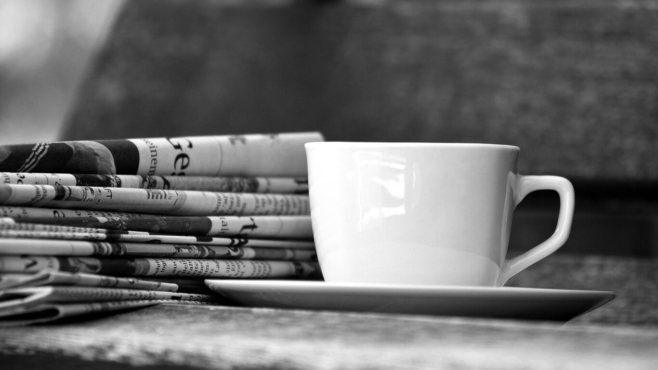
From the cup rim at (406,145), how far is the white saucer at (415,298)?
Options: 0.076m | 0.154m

0.076m

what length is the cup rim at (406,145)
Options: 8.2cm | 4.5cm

8.2cm

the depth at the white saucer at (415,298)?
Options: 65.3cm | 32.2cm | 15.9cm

32.2cm

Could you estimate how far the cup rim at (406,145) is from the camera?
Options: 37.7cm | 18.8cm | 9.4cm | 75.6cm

37.7cm

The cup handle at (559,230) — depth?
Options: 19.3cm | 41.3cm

41.3cm

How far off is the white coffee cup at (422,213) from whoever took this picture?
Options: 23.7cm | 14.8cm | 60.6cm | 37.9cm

37.9cm

